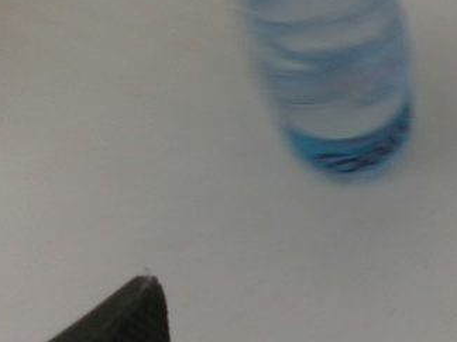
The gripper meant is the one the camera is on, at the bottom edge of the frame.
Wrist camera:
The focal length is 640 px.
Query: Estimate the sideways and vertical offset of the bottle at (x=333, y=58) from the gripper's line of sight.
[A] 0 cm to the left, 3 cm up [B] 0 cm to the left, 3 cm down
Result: A
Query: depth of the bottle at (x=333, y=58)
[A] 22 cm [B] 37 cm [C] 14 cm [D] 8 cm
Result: A
